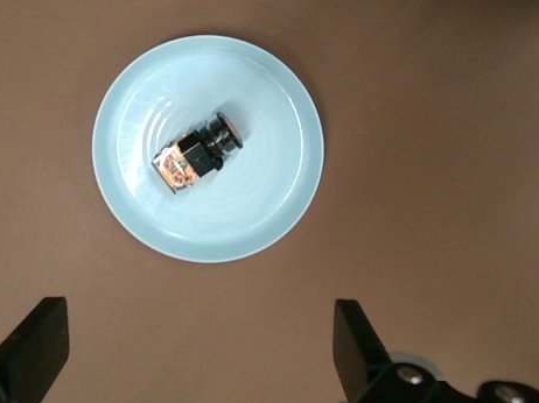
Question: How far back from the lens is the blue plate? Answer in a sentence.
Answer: From the lens, the blue plate is about 38.7 cm away.

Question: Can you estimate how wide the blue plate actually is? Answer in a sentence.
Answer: Edge to edge, the blue plate spans 18.7 cm.

